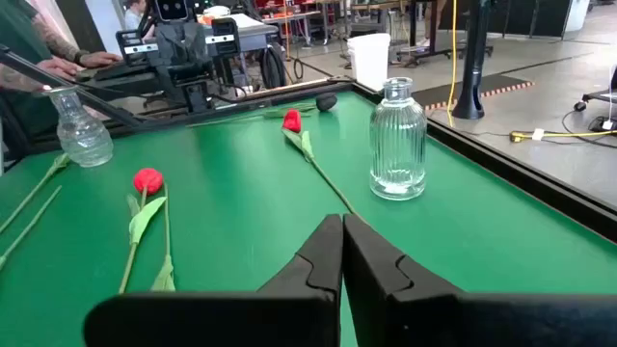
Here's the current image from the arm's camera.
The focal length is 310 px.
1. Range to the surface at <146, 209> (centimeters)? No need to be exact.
38
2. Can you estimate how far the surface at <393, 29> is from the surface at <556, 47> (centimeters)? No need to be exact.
234
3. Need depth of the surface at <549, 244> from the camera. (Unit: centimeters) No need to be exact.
28
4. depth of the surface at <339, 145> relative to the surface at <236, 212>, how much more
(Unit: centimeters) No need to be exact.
13
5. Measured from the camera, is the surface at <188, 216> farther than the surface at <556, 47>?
no
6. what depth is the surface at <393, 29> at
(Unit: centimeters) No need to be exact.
513
